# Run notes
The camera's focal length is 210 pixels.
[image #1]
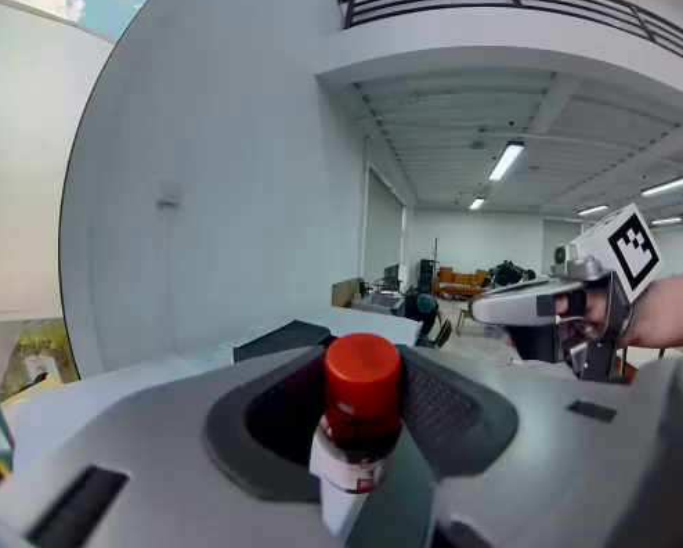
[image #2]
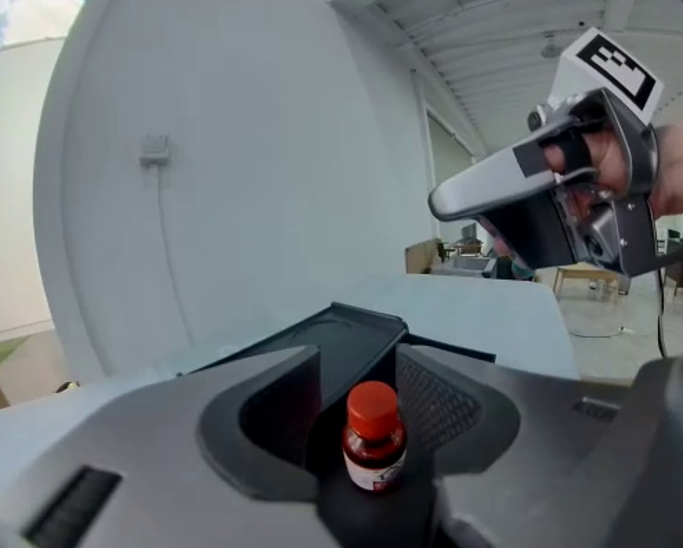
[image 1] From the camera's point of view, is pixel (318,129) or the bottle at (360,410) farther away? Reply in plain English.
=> Pixel (318,129) is the more distant one.
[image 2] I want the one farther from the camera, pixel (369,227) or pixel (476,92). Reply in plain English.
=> Pixel (476,92) lies farther out.
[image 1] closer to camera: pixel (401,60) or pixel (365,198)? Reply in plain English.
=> It's pixel (401,60).
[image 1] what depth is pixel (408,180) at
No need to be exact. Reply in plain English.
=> About 4.4 m.
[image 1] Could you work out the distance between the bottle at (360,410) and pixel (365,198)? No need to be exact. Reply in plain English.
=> The distance is about 2.5 m.
